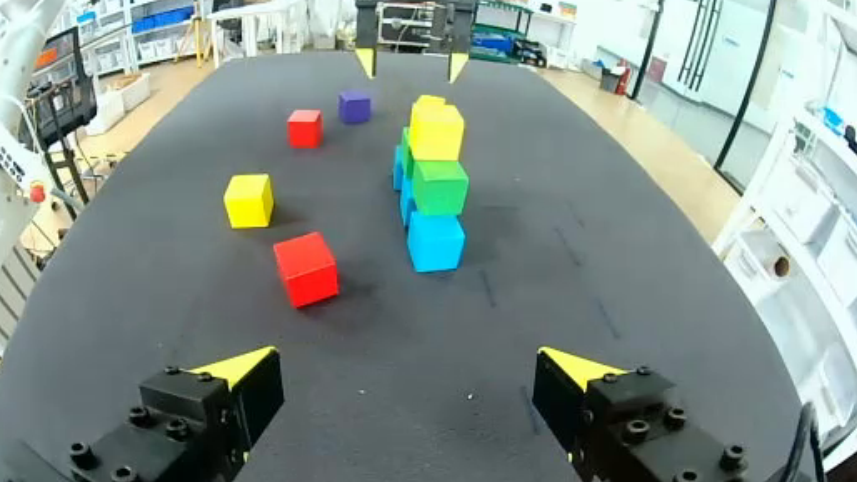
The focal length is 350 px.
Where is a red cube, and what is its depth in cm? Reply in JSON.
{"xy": [305, 267], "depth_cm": 19.1}
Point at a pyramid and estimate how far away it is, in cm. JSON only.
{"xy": [436, 187], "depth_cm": 22.1}
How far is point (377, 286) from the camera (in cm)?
22.5
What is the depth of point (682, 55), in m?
2.870
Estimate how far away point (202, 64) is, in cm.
303.6
